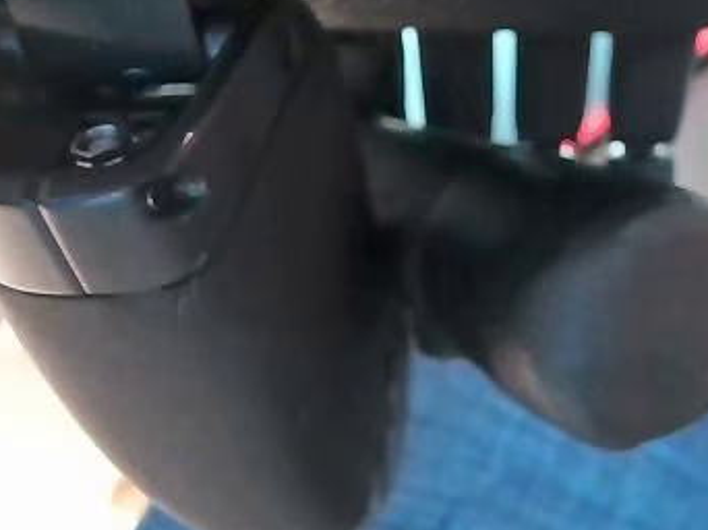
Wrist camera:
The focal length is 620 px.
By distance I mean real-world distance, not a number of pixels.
Operator: Please give distance of pixel (61, 139) from pixel (431, 162). A rough figure will do.
Robot: 4 cm
Operator: Guess how far pixel (61, 139) is from the lens. A rough figure will do.
Robot: 6 cm
Operator: Judge whether pixel (96, 406) lies more than 9 cm away from the camera.
Robot: nope
Operator: Where along the depth axis is pixel (326, 398), counting from the camera? A rough figure will do.
Robot: 7 cm
Operator: Report the depth value at pixel (545, 255). A rough figure will do.
Robot: 6 cm
Operator: How far from the camera would you say pixel (431, 162) is? A rough figure will do.
Robot: 8 cm
Operator: Pixel (613, 288) is how far from the camera? A rough figure will do.
Robot: 6 cm
Operator: Estimate how far from the lens pixel (323, 54) is. A rough figure will do.
Robot: 6 cm
